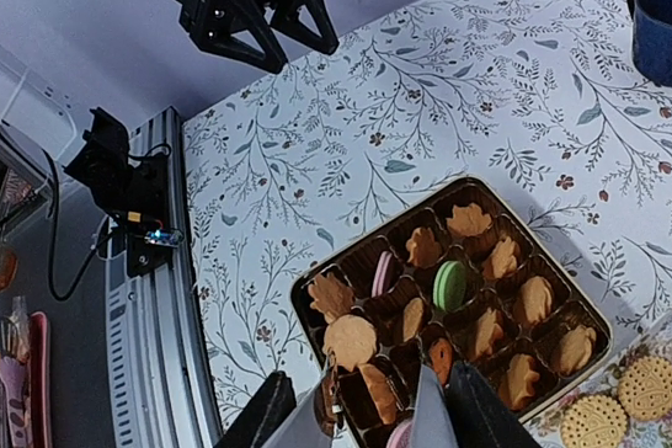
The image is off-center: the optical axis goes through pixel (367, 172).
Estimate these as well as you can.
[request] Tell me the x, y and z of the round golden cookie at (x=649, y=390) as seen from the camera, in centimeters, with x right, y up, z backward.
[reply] 19.7, -15.3, -22.0
